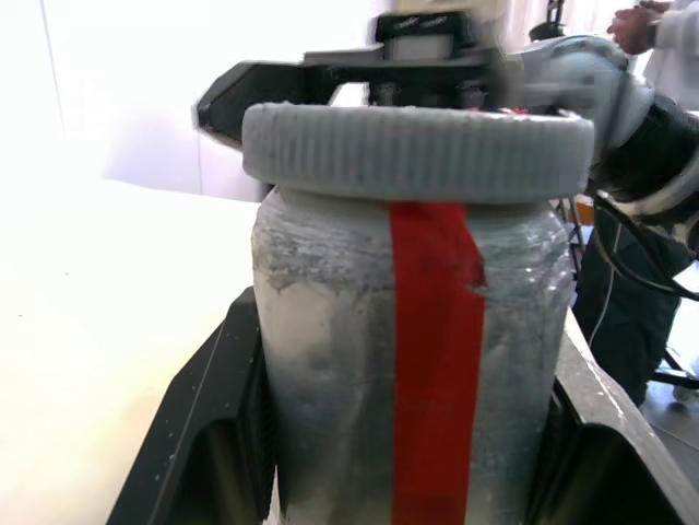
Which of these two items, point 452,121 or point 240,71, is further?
point 240,71

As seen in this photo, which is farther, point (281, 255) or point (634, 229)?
point (634, 229)

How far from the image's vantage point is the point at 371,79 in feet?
0.49

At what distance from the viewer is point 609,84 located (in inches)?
8.12

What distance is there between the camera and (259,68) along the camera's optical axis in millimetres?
143

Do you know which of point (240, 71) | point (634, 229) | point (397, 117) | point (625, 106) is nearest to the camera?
point (397, 117)

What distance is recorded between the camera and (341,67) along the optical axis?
150mm

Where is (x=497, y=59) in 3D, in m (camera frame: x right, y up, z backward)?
(0.049, 0.066, -0.138)

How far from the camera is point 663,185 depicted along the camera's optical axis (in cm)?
24.3

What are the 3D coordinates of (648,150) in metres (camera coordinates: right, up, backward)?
(0.167, 0.062, -0.233)

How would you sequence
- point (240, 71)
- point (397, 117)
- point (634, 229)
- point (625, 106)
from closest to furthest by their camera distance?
point (397, 117), point (240, 71), point (625, 106), point (634, 229)

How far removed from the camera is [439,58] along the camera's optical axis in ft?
0.47

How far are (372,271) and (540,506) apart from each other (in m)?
0.04

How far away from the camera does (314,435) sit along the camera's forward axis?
0.06 meters

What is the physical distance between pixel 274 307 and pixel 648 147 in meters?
0.26

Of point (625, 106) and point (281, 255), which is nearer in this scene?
point (281, 255)

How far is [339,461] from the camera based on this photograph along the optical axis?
61 mm

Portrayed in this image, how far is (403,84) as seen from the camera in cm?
14.7

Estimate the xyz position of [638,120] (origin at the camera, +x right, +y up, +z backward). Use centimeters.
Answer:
(15.8, 7.7, -22.8)

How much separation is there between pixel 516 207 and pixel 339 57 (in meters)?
0.13

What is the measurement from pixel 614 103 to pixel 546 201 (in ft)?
0.64

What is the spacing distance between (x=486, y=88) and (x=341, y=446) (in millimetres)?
126

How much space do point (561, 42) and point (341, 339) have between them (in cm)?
22.4
